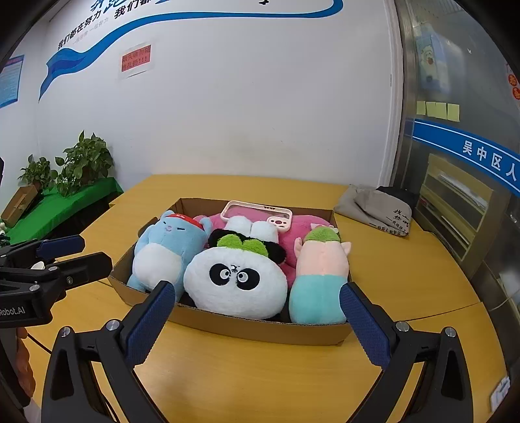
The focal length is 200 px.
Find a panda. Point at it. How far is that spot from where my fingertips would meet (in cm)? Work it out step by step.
Where the fingertips would meet: at (259, 279), depth ≈ 12.9 cm
Panda: at (237, 278), depth ≈ 27.7 cm
Ahead = object depth - fingertip depth = 27.7 - 12.9 = 14.8 cm
Right of the fingertips ≈ -3.0 cm
Down from the fingertips ≈ 4.0 cm
Total distance = √(ahead² + right² + down²) = √(14.8² + (-3.0)² + 4.0²) = 15.6 cm
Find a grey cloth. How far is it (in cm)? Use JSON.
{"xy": [369, 206], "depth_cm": 65.5}
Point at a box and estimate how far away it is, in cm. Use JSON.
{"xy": [280, 332], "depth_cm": 26.4}
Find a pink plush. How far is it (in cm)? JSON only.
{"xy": [300, 226], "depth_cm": 40.0}
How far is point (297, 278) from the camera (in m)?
0.314
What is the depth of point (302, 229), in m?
0.396
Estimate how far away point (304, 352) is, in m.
0.277
